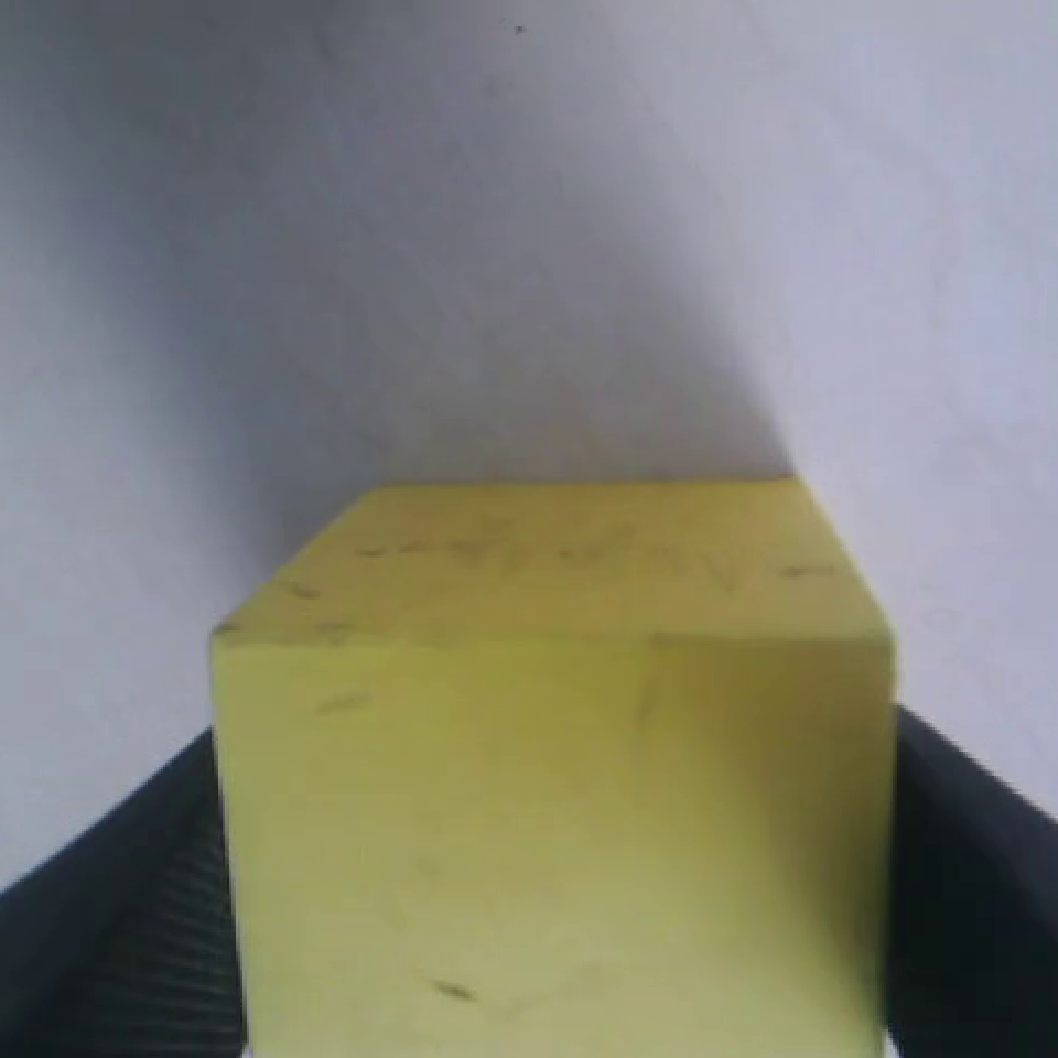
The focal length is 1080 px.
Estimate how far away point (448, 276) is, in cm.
14.8
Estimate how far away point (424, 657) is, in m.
0.096
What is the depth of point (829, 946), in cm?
9.7
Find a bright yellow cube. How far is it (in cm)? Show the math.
Pixel: (554, 664)
Edges: (219, 768), (893, 768)
Apparent size = 893 − 219 = 674 px
Physical size ≈ 6.0 cm
Distance = focal length × physical size / apparent size = 1080 × 6.0 / 674 = 9.6 cm
